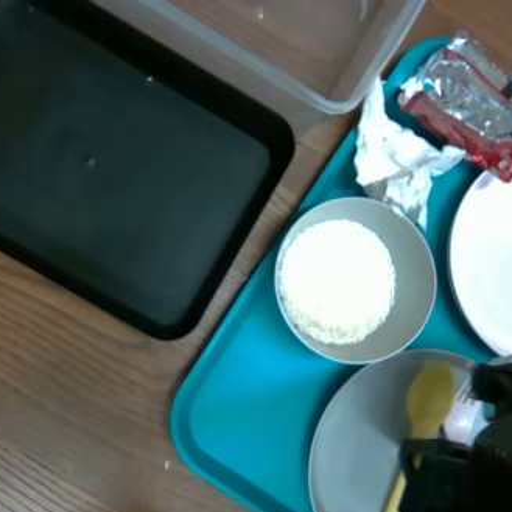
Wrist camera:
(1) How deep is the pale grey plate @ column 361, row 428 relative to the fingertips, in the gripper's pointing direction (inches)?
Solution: 9.4 in forward.
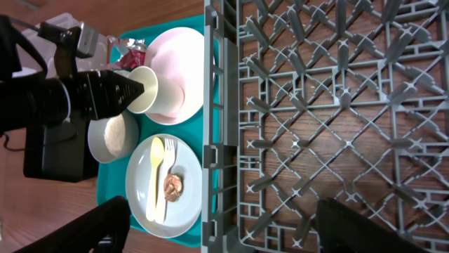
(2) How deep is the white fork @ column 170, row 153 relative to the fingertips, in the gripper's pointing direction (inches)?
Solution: 11.6 in forward.
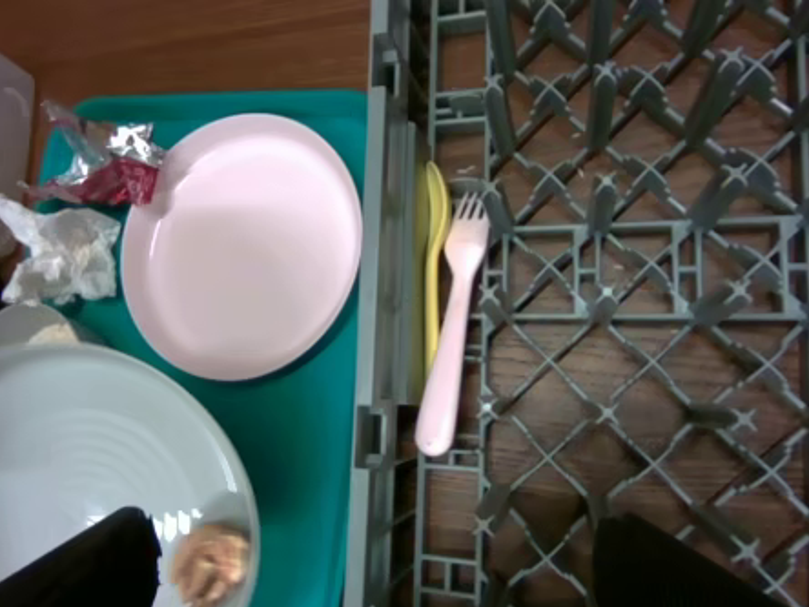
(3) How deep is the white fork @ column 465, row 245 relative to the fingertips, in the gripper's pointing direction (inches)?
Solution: 10.2 in forward.
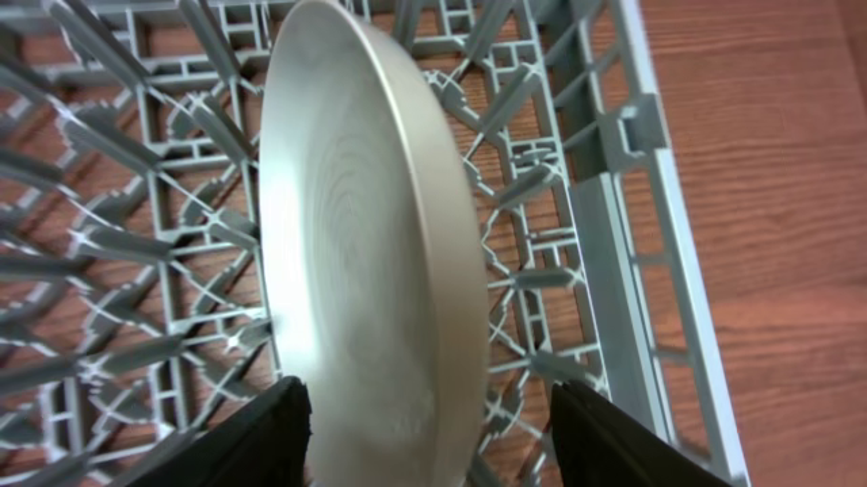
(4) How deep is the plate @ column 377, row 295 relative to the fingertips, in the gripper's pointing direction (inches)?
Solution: 2.7 in forward.
